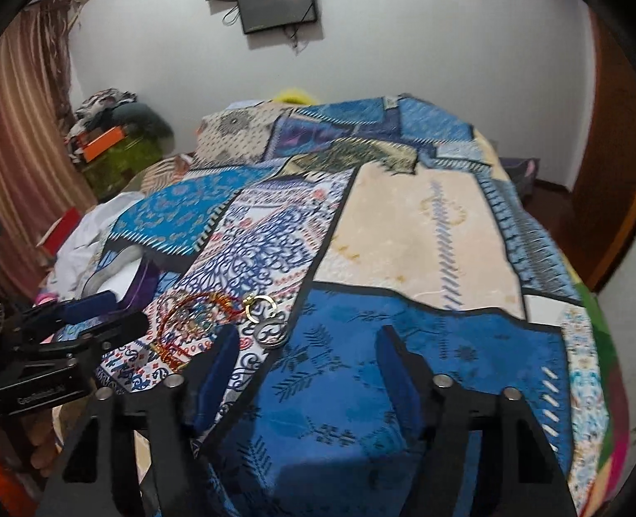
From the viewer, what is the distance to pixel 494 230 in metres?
0.22

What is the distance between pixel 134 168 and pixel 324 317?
1.70 meters

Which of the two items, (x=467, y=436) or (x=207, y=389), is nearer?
(x=467, y=436)

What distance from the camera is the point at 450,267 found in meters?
0.19

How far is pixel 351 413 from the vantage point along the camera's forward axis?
0.09 metres

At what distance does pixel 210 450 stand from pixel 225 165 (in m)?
0.60

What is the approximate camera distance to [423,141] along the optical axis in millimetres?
527

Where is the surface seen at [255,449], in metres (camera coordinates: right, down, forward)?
(-0.025, 0.078, 0.081)

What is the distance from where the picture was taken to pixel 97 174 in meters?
1.12

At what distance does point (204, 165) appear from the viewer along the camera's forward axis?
584 mm

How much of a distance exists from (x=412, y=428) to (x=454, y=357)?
0.232 feet

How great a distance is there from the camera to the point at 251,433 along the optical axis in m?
0.09

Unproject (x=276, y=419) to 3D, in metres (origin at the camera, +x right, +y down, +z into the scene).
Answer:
(-0.018, 0.070, 0.095)

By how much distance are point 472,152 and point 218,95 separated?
1436 mm

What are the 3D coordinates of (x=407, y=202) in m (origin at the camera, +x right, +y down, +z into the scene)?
(0.099, -0.062, 0.264)

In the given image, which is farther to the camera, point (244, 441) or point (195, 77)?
point (195, 77)

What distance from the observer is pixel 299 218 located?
8.79 inches

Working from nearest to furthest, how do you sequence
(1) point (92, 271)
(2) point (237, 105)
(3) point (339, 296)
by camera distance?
(3) point (339, 296) → (1) point (92, 271) → (2) point (237, 105)

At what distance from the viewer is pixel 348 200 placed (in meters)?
0.24

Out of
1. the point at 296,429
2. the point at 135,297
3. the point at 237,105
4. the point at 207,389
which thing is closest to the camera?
the point at 207,389

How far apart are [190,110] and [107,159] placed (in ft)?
2.02

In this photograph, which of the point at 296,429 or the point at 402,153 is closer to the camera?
the point at 296,429

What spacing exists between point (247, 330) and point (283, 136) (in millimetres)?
571
